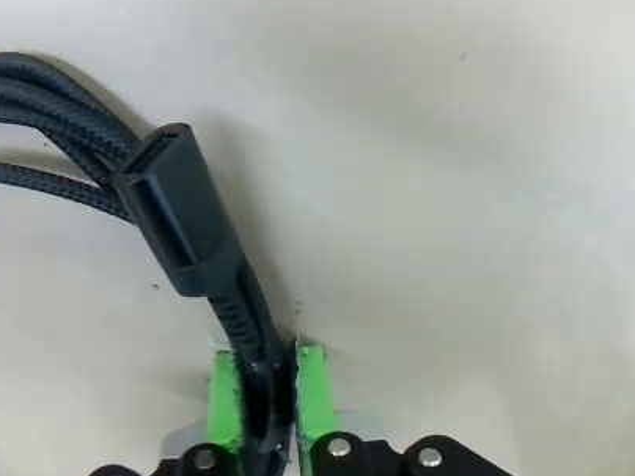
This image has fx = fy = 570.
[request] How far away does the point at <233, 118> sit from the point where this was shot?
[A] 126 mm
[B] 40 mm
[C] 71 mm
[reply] A
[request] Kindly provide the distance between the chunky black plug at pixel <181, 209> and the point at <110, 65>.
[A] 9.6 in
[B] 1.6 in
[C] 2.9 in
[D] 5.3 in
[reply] B
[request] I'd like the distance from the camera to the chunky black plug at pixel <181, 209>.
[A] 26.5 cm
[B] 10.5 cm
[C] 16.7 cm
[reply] B
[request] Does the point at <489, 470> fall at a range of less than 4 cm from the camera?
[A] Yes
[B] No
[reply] B
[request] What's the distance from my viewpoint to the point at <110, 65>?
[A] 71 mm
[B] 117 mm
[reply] B
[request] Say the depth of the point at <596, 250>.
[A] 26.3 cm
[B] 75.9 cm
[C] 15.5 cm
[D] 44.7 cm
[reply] C
